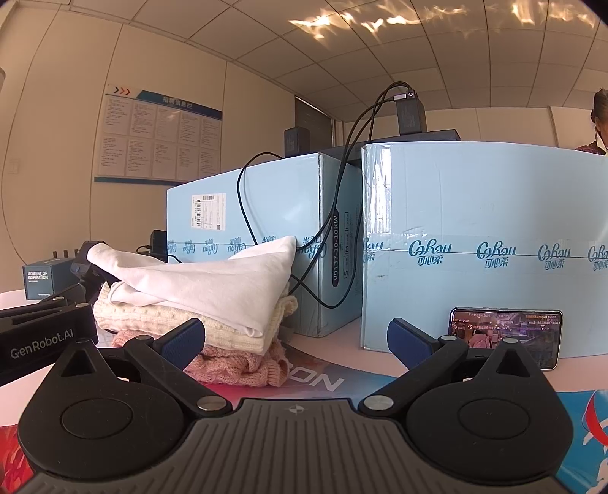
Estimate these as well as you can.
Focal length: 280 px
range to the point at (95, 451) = 0.1 feet
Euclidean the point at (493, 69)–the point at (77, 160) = 13.1 feet
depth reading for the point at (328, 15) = 5.7 feet
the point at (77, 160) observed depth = 4.8 feet
